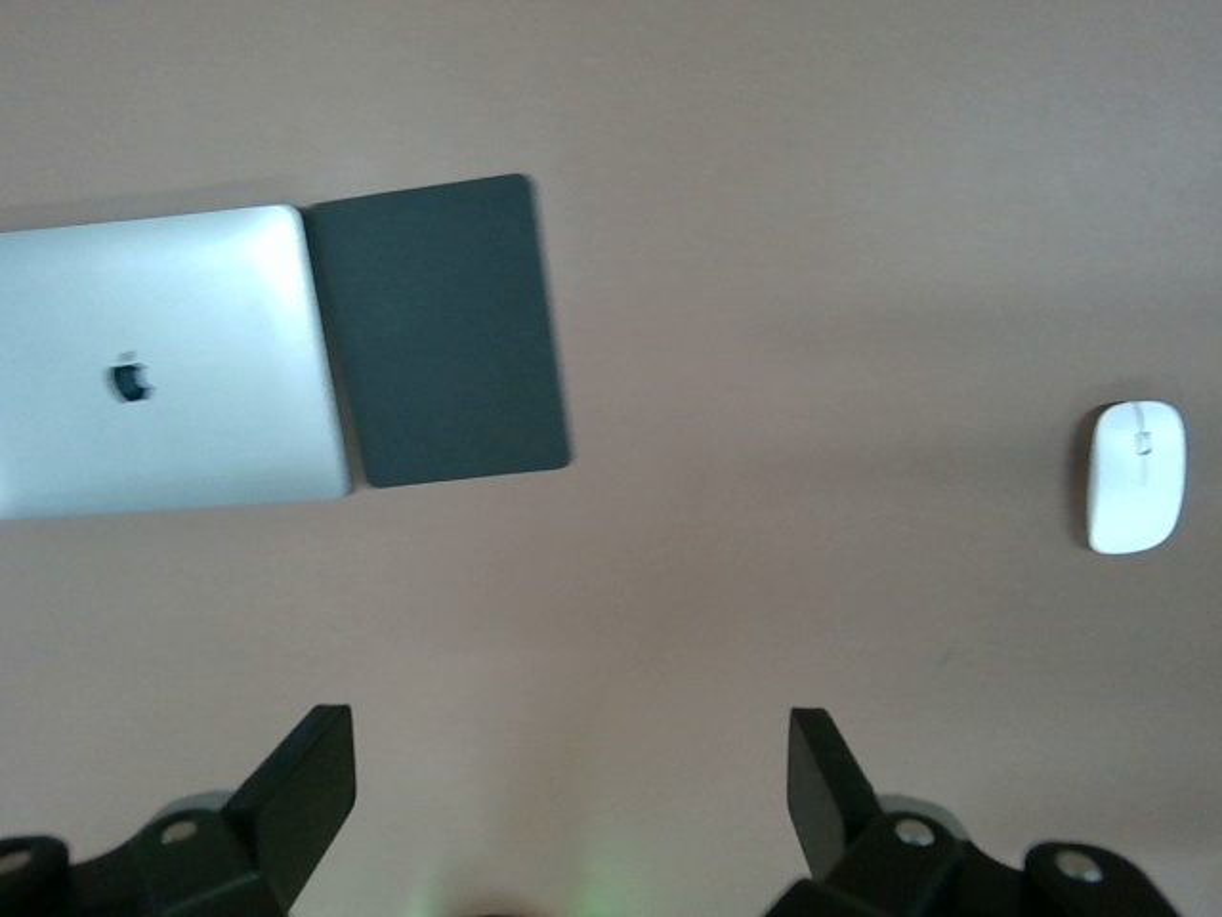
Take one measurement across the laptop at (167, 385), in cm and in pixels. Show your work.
Actual span ≈ 21.2 cm
Edges: (156, 219), (175, 507)
Apparent span = √((175 − 156)² + (507 − 219)²) = 289 px
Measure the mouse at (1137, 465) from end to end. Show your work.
Actual span ≈ 11.0 cm
Edges: (1137, 402), (1137, 551)
Apparent span = 551 − 402 = 149 px
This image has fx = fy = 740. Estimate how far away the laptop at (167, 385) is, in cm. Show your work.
Distance from the camera = focal length × actual span / apparent span = 740 × 21.2 / 289 = 54.3 cm
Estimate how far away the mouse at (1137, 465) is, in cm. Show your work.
Distance from the camera = focal length × actual span / apparent span = 740 × 11.0 / 149 = 54.6 cm
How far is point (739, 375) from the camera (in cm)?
52.9
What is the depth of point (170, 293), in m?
0.522
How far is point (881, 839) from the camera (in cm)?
10.5
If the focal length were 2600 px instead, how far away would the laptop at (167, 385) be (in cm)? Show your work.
Distance from the camera = focal length × actual span / apparent span = 2600 × 21.2 / 289 = 190.7 cm
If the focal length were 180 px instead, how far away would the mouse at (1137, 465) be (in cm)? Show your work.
Distance from the camera = focal length × actual span / apparent span = 180 × 11.0 / 149 = 13.3 cm
